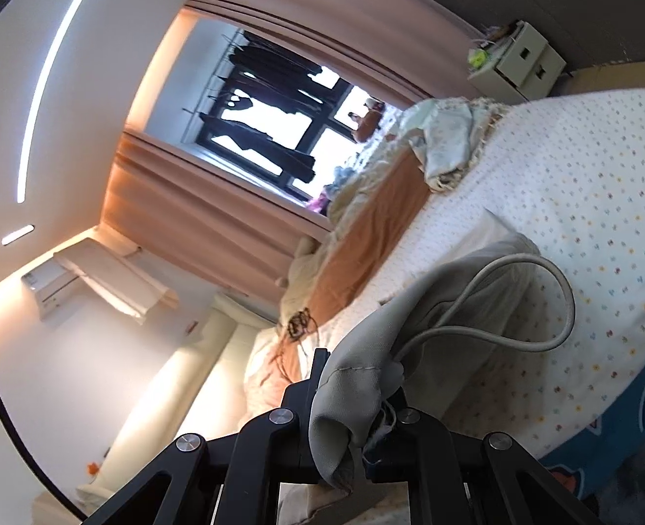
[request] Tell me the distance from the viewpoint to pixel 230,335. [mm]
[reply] Looks like 2021 millimetres.
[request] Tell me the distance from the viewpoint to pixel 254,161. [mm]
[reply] Looks like 2685 millimetres.
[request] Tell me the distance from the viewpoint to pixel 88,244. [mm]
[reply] Looks like 1747 millimetres.
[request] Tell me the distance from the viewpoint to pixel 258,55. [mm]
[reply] Looks like 1862 millimetres.
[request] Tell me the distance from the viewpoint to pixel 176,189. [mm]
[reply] Looks like 1941 millimetres.
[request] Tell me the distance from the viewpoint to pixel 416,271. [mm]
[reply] Looks like 761 millimetres.
